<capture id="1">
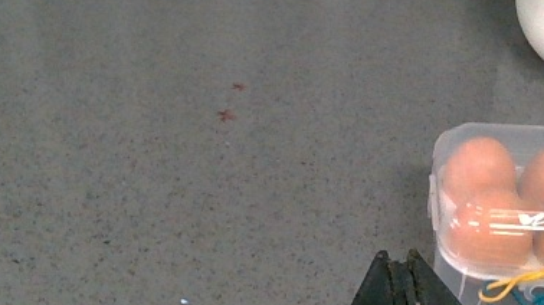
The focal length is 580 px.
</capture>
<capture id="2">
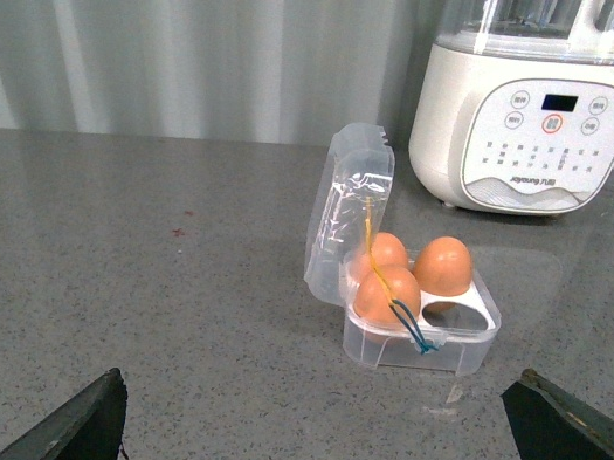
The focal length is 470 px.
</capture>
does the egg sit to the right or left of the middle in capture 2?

Right.

